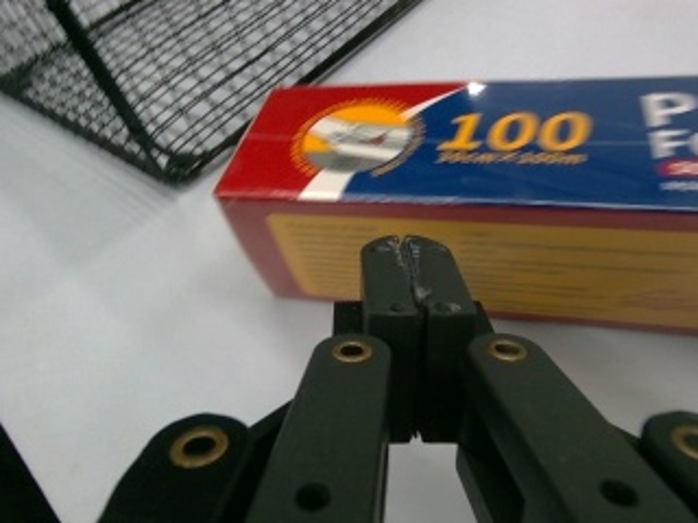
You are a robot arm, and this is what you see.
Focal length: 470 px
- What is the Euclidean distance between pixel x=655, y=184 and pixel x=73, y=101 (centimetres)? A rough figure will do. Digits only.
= 31
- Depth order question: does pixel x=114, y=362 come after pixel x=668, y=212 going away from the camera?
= yes
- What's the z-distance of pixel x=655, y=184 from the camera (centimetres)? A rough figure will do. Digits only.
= 10
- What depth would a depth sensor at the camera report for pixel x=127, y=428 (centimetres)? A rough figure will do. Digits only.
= 15
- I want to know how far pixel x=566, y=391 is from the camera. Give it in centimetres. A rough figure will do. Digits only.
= 6
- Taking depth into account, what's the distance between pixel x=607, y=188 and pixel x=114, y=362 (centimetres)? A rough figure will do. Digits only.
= 16
